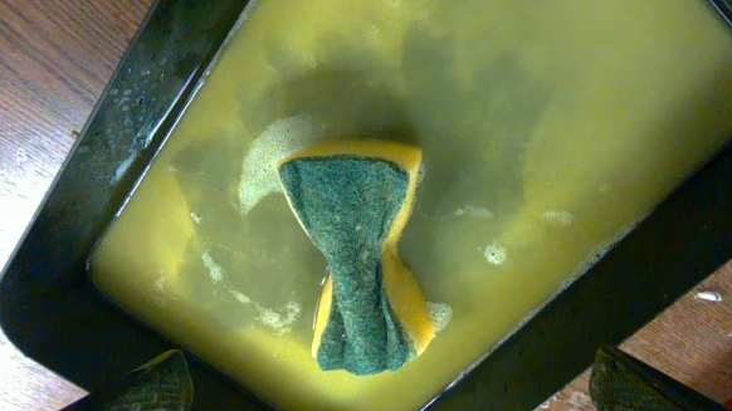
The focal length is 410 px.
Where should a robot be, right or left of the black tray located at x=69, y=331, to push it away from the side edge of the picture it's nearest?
Left
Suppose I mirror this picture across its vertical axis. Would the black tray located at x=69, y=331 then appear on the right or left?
Right
